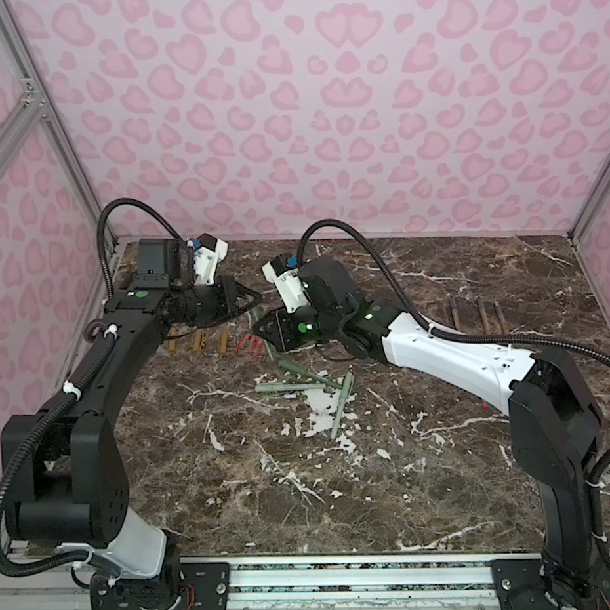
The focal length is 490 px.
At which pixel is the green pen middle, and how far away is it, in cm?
(299, 368), 99.6 cm
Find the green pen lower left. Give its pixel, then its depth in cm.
(263, 386), 96.5 cm
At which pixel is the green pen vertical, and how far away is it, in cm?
(348, 383), 96.9 cm
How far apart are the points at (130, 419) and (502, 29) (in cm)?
100.3
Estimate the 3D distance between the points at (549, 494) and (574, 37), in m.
0.80
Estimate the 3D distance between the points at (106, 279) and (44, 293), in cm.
42.7
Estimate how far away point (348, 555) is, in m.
0.79
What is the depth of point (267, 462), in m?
0.88
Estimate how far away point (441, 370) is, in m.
0.58
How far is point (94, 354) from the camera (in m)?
0.54
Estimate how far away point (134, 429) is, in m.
0.92
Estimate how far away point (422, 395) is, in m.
0.95
